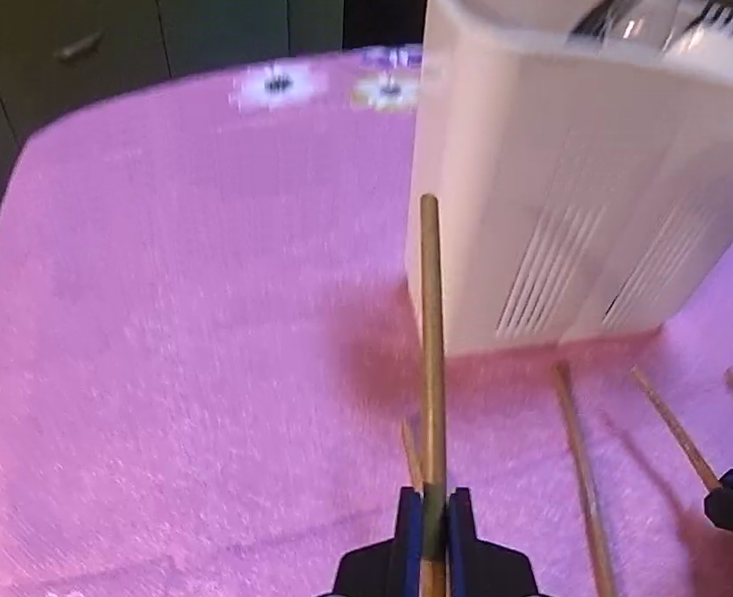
[INFO] camera range to pixel (164, 28): 129.7cm
[INFO] Euclidean pixel (615, 503)–pixel (164, 28): 154.2cm
[INFO] straight-line distance pixel (271, 113) to pixel (679, 80): 29.4cm
[INFO] pixel (615, 503) camera range: 20.2cm
[INFO] farther-by pixel (668, 466) vs pixel (433, 524): 10.2cm
[INFO] which farther pixel (507, 432) or pixel (679, 80): pixel (507, 432)
[INFO] pixel (271, 113) distance from viewpoint: 36.6cm
[INFO] line length pixel (507, 432) to pixel (668, 466): 8.1cm
